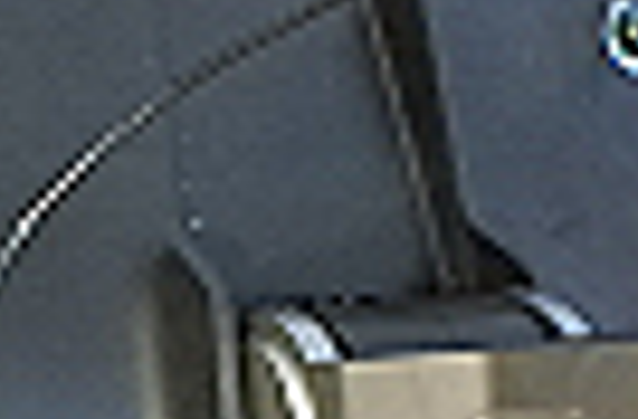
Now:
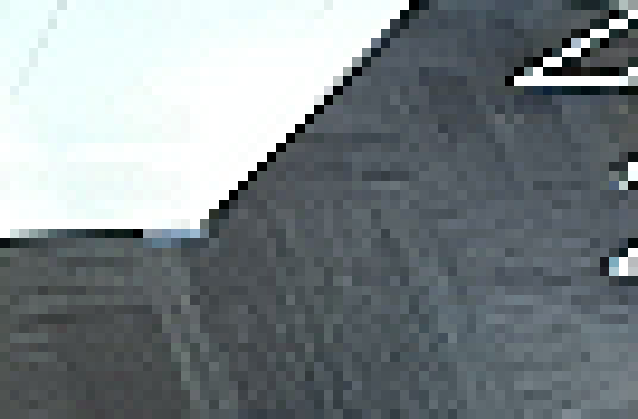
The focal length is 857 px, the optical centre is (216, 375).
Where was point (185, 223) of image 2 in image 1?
out of view
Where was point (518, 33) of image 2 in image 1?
out of view
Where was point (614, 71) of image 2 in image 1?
out of view
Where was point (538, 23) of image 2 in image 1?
out of view
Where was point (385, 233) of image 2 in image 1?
out of view
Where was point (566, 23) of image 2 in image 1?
out of view
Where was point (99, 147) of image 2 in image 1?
out of view
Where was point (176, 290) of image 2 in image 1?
out of view
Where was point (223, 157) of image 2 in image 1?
out of view
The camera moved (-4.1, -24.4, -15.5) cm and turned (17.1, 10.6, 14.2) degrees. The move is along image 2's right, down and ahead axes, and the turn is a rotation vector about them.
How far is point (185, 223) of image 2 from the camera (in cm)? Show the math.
Same point in image 1: out of view, so can't triangulate
Depth by eye: about 125.8 cm
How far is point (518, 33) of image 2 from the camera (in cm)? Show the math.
Same point in image 1: out of view, so can't triangulate
Depth by eye: about 205.8 cm
